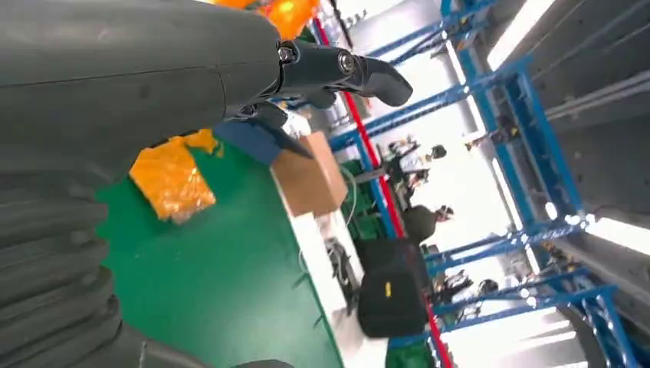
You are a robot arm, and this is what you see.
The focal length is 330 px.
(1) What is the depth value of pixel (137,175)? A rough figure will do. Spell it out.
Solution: Sixteen inches
